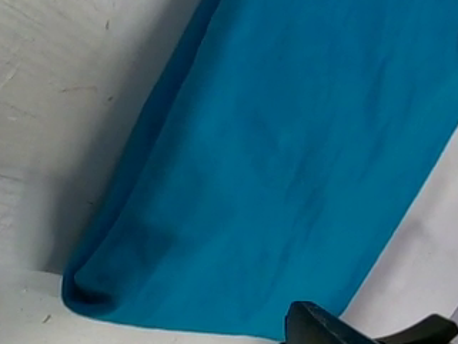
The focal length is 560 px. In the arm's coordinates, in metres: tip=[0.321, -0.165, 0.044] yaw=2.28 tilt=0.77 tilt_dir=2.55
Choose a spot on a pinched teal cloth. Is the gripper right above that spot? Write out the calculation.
Pinched teal cloth: at (351, 26)
Going straight down, the gripper lands at: (102, 286)
Offset right in the image ≈ 0.095 m
Offset up in the image ≈ 0.051 m
Image right, in the arm's axes = (cos(yaw), sin(yaw)) = (cos(2.28), sin(2.28)) = (-0.651, 0.759)
Image up, in the arm's axes = (-sin(yaw), cos(yaw)) = (-0.759, -0.651)
Move = offset right × image right + offset up × image up = 0.095 × (-0.651, 0.759) + 0.051 × (-0.759, -0.651) = (-0.101, 0.039) m
New position = tip + move = (0.321, -0.165) + (-0.101, 0.039) = (0.220, -0.126) m
Length of the move = √((-0.101)² + 0.039²) = 0.108 m
Lined up (within 0.02 m)? 0.108 ≥ 0.02, so no
